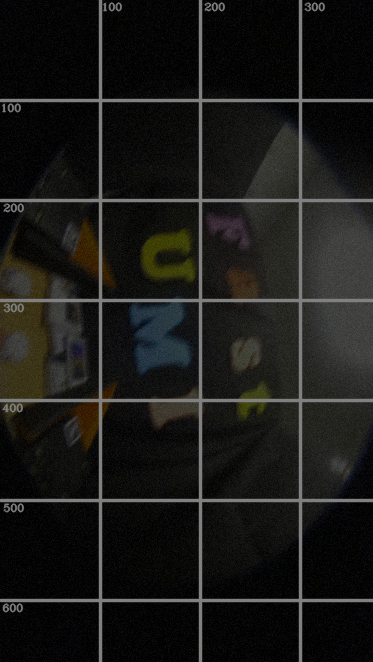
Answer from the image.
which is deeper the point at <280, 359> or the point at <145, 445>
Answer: the point at <280, 359>
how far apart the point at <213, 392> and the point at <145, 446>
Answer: 20.3in
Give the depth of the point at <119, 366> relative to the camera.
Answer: 32.2in
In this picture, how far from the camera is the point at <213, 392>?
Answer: 34.5in
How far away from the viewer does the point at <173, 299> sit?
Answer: 34.9in
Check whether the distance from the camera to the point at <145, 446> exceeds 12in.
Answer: yes
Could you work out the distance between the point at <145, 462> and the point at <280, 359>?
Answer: 45.8in
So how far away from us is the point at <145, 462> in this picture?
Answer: 27.4in
